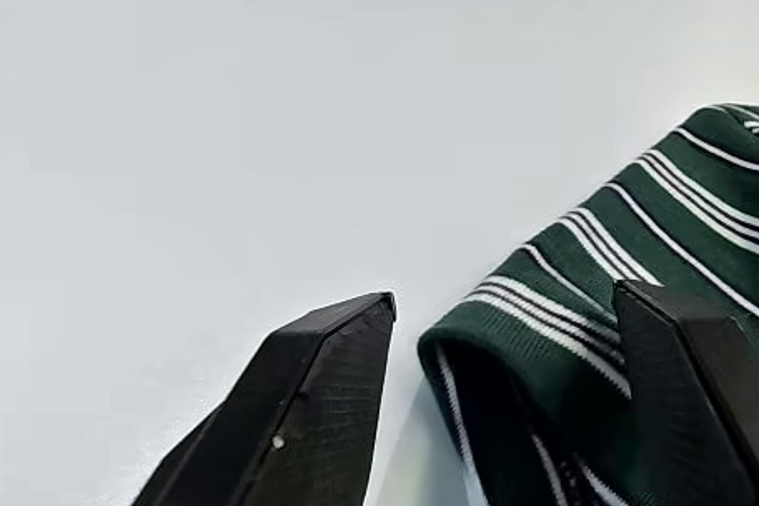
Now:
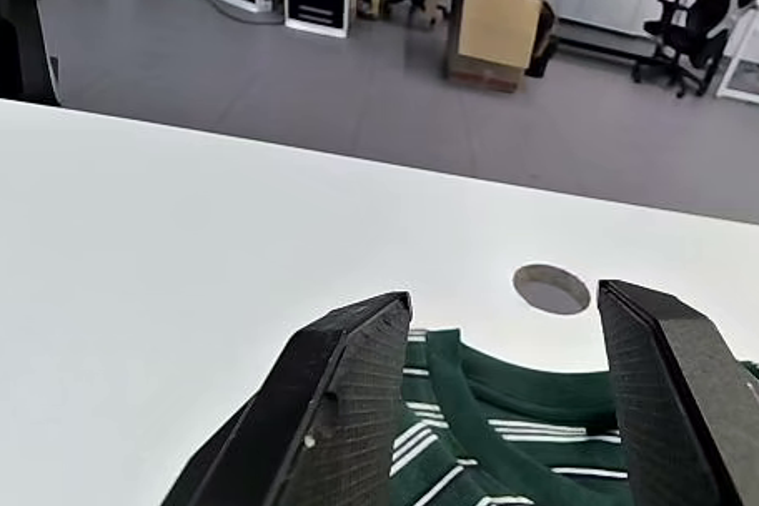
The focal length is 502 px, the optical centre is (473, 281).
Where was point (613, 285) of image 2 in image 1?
on the gripper
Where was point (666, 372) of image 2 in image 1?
on the gripper
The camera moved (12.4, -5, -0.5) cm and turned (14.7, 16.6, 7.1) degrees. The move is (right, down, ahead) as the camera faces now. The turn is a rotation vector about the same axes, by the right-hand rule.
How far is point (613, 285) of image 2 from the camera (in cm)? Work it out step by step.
Match in image 1: it moves with the camera, so can't triangulate
Estimated depth ≈ 8.9 cm
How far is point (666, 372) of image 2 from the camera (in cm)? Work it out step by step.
Match in image 1: it moves with the camera, so can't triangulate
Estimated depth ≈ 6.7 cm
